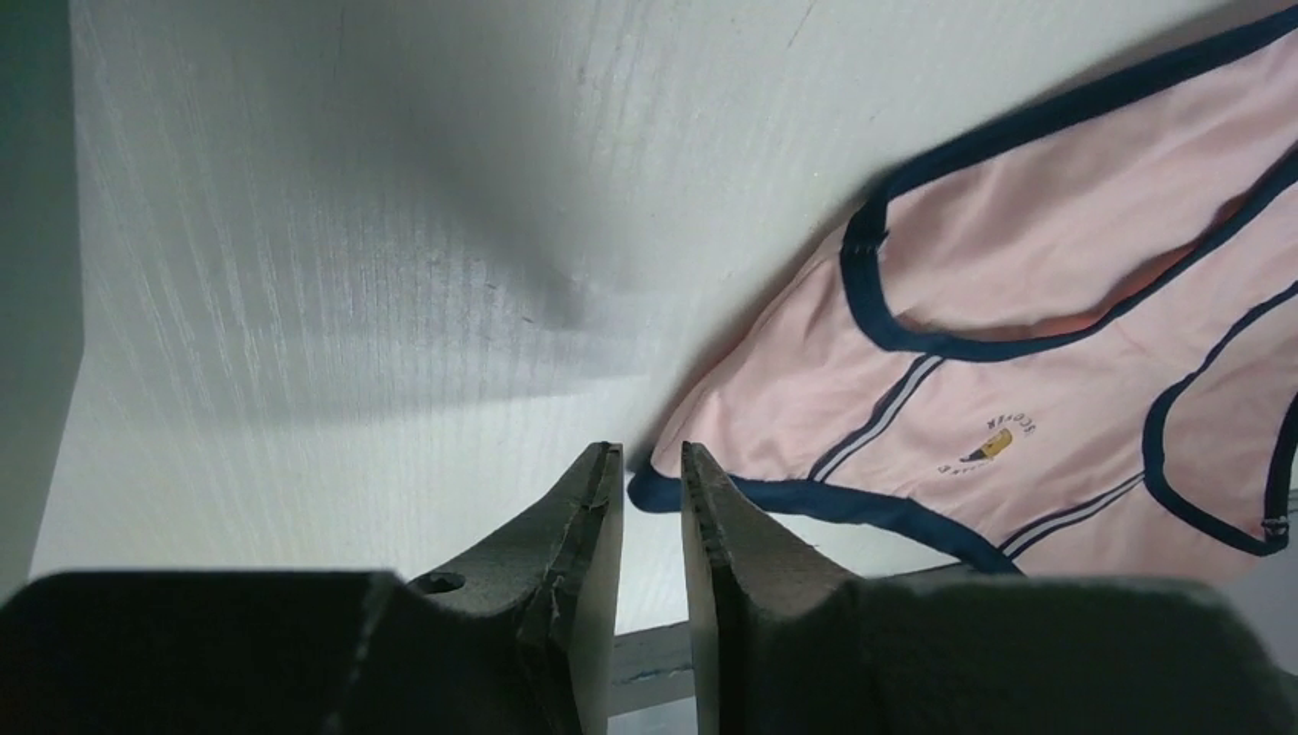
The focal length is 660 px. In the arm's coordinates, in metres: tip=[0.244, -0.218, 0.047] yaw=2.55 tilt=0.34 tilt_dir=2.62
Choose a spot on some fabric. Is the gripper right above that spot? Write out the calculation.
Fabric: pixel (1038, 251)
Going straight down, the gripper lands at: (607, 358)
Offset right in the picture: about 0.116 m
Offset up in the picture: about 0.016 m
Picture right, in the arm's axes = (cos(yaw), sin(yaw)) = (cos(2.55), sin(2.55)) = (-0.830, 0.558)
Picture up, in the arm's axes = (-sin(yaw), cos(yaw)) = (-0.558, -0.830)
Move = offset right * picture right + offset up * picture up = 0.116 * (-0.830, 0.558) + 0.016 * (-0.558, -0.830) = (-0.105, 0.051) m
New position = tip + move = (0.244, -0.218) + (-0.105, 0.051) = (0.139, -0.167) m
Distance to move = sqrt((-0.105)^2 + 0.051^2) = 0.117 m
Lined up (within 0.02 m)? 0.117 >= 0.02, so no
